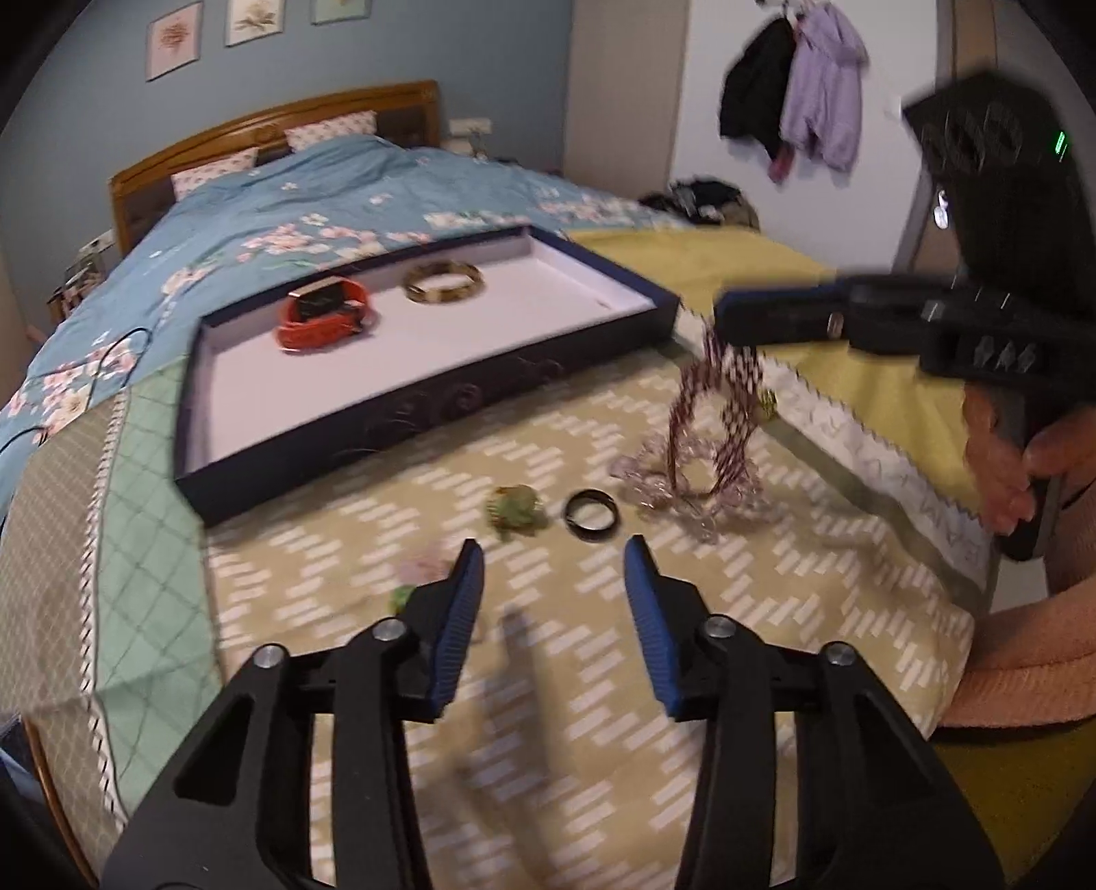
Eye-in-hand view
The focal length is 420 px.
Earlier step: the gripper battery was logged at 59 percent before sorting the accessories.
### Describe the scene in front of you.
You are looking across a bed with patterned covers in a bedroom, with several small accessories laid out near your gripper and a shallow open box beyond them. Another gripper, held by a hand, reaches in from the right and holds a woven loop. Behind the bed there are framed pictures on the wall, and jackets hang to the right.

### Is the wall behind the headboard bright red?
No, it's blue-grey.

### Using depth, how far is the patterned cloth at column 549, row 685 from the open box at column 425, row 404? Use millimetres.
128

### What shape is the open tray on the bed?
It is rectangular, with low sides.

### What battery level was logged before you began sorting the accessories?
The gripper battery was logged at 59 percent.

